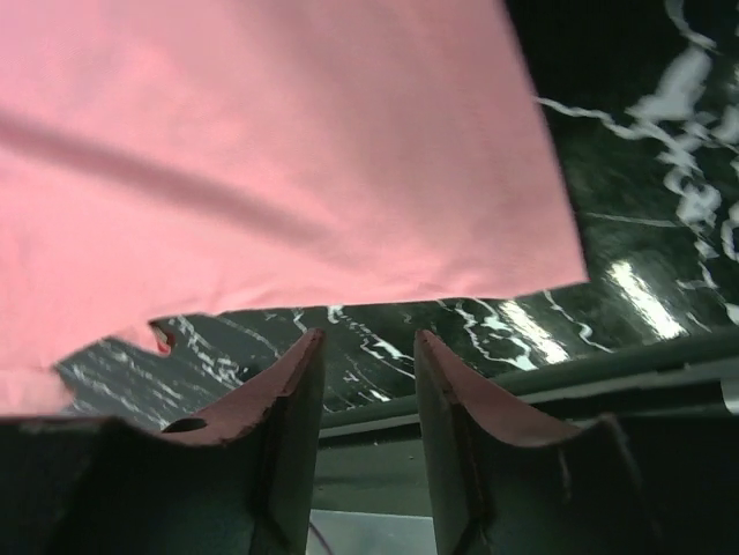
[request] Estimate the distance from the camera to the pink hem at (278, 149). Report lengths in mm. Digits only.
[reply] 170
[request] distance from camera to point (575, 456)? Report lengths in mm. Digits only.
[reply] 41
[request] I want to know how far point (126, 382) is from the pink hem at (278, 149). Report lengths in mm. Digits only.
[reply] 395
